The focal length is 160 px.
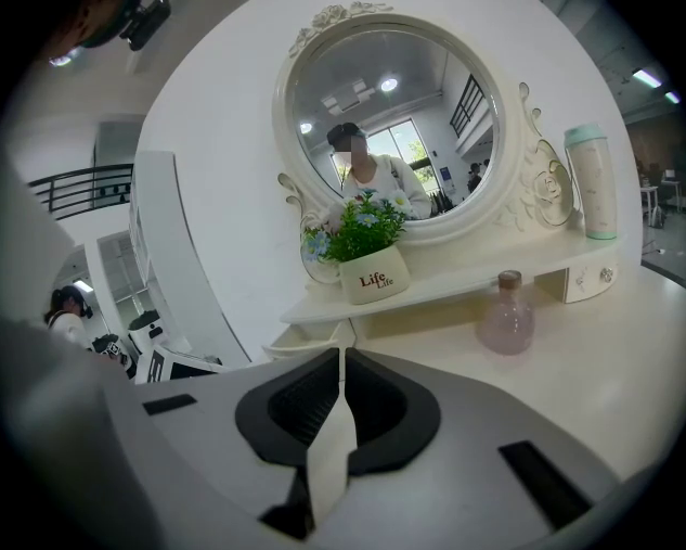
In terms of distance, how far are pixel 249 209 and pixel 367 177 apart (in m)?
0.387

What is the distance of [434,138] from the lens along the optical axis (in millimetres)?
242

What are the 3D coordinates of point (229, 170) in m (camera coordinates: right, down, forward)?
(-0.400, -0.362, 0.447)

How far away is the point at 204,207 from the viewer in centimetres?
57.1

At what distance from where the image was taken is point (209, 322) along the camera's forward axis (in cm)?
72.1

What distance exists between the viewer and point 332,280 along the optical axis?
1.328 ft

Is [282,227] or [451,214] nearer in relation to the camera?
[451,214]

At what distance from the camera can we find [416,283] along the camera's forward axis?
273mm

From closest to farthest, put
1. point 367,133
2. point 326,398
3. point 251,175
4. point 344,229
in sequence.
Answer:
point 326,398 → point 344,229 → point 367,133 → point 251,175

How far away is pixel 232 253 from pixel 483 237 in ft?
2.561

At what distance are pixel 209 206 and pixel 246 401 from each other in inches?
31.58

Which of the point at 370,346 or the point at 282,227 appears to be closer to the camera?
the point at 370,346

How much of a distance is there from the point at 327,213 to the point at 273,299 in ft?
1.363

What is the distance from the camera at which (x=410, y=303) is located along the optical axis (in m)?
0.236

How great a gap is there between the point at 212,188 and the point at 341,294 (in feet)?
2.190

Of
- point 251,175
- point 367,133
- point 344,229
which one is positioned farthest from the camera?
point 251,175

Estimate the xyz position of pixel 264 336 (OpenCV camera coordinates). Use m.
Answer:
(-0.354, 0.281, 0.681)

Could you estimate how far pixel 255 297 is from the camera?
60.8 cm

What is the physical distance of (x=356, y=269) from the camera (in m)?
0.259

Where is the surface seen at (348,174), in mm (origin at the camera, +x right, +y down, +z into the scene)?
(11, -219, 322)

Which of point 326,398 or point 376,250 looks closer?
point 326,398

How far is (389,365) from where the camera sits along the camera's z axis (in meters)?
0.082

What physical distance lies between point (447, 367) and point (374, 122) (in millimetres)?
467
